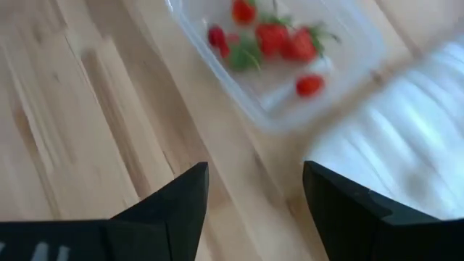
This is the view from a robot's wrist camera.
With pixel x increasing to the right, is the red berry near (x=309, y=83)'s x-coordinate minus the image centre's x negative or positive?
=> Positive
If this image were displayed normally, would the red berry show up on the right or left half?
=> Right
